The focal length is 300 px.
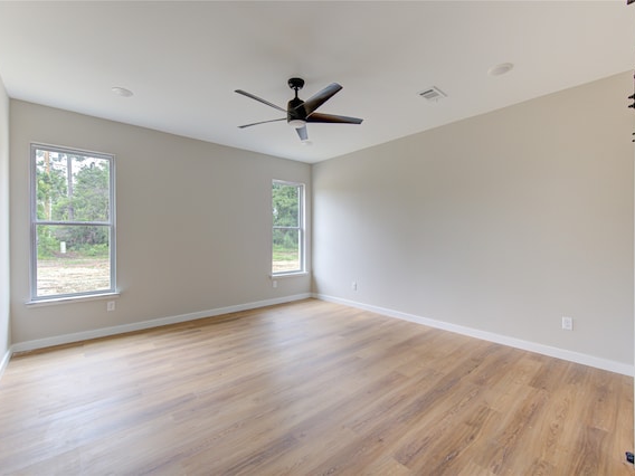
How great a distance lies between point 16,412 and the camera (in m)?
2.09

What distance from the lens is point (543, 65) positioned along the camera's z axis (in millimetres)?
2628

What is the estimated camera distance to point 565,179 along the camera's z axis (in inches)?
123

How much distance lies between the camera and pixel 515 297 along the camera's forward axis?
3458 millimetres

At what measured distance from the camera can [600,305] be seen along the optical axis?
2.94m

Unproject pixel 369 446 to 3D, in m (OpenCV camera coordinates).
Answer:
(0.31, 1.27, 1.83)

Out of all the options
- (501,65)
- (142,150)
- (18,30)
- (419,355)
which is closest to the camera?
(18,30)

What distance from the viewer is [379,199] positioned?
15.9 ft

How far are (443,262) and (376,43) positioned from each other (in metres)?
2.81

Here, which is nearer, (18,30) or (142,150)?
(18,30)

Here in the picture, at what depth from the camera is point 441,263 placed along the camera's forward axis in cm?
410

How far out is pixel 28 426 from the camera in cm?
195

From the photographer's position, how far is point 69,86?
9.42 feet

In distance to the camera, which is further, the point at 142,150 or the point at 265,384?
the point at 142,150

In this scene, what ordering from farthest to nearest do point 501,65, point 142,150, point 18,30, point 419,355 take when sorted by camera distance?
point 142,150 > point 419,355 > point 501,65 > point 18,30

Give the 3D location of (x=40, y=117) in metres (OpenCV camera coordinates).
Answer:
(-3.11, -1.35, 3.28)

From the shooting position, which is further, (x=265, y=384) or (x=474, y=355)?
(x=474, y=355)

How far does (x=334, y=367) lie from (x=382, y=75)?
2.76 m

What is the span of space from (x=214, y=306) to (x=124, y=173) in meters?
2.28

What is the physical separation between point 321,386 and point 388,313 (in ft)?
7.93

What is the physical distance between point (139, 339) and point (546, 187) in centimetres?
492

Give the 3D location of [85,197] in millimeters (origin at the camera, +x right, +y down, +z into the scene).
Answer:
(-2880, -505, 3638)

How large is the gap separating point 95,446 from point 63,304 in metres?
2.36
